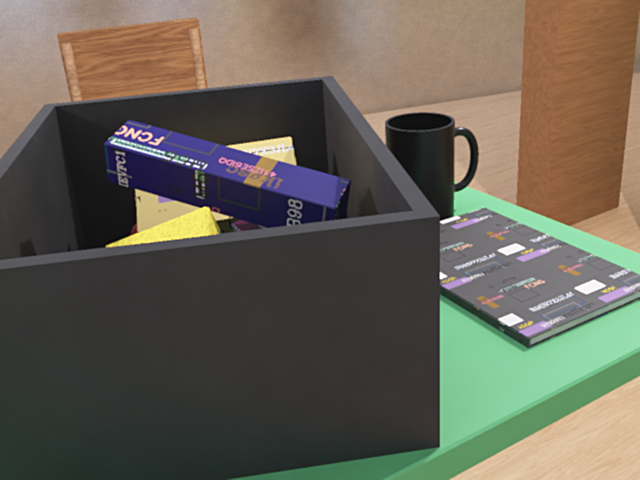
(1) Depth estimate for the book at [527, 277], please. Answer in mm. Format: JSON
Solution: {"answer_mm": 691}
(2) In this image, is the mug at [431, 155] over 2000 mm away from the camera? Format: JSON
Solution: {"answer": false}
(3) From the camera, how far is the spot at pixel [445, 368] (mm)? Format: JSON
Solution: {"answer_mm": 585}
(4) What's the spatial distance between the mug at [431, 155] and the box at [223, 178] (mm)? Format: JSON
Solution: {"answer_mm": 300}
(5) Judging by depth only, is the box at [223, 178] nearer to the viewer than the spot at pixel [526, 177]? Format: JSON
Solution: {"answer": true}
